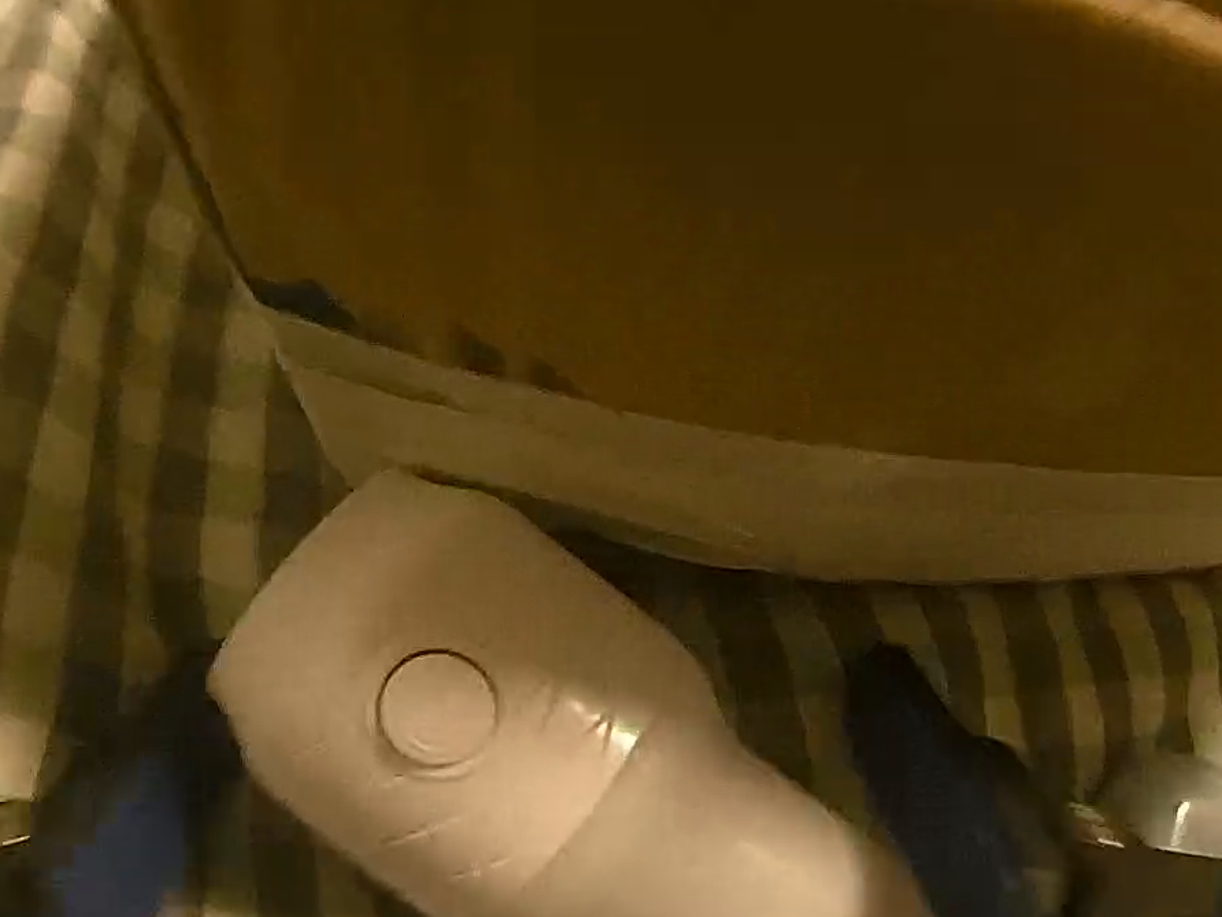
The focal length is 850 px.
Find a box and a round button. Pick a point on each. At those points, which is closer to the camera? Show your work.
Box: at (851, 200), depth ≈ 5.0 cm
Round button: at (437, 713), depth ≈ 7.4 cm
Comparison: 5.0 < 7.4
Closer: box
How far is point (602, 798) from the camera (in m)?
0.075
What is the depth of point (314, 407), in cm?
9.3
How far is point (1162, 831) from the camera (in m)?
0.101
